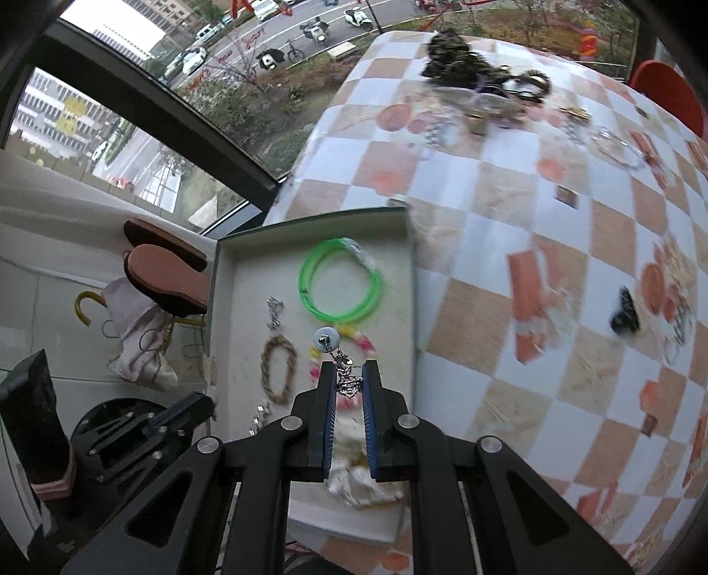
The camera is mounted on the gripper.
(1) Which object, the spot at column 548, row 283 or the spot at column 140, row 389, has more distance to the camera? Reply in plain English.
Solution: It would be the spot at column 140, row 389.
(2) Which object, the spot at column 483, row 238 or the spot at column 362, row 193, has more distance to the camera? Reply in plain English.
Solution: It would be the spot at column 362, row 193.
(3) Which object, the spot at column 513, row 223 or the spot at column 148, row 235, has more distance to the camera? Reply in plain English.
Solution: It would be the spot at column 148, row 235.
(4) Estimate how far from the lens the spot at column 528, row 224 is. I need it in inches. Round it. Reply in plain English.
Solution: The spot at column 528, row 224 sits about 8 in away.
